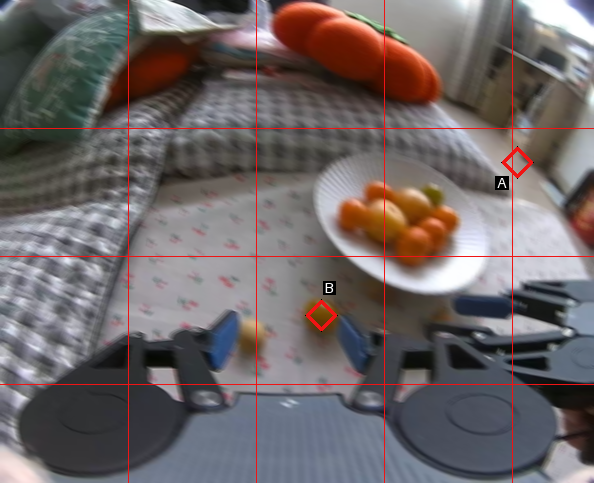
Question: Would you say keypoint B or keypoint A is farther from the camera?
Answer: keypoint A

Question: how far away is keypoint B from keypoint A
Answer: around 1917 mm

